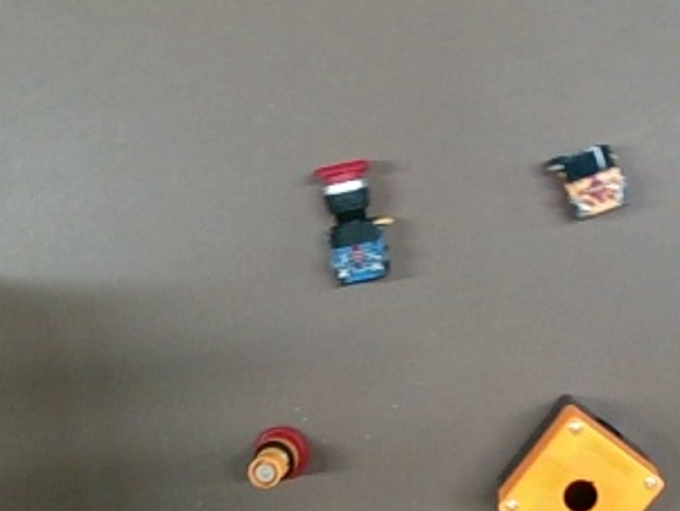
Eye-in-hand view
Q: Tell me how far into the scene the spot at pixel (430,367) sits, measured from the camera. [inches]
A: 23.4 inches
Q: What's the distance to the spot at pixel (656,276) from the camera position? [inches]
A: 22.2 inches
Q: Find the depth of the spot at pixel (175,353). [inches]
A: 24.6 inches
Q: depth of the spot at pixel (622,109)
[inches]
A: 22.0 inches
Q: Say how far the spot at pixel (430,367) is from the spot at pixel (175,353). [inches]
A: 7.1 inches
